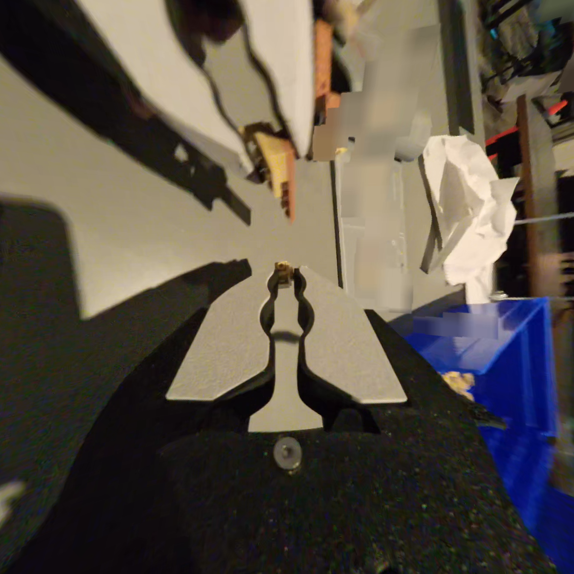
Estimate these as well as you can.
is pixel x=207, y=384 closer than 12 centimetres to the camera Yes
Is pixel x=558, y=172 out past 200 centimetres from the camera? Yes
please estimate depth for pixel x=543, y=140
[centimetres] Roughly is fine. The depth is 144 centimetres.
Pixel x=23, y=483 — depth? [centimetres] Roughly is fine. About 11 centimetres from the camera.
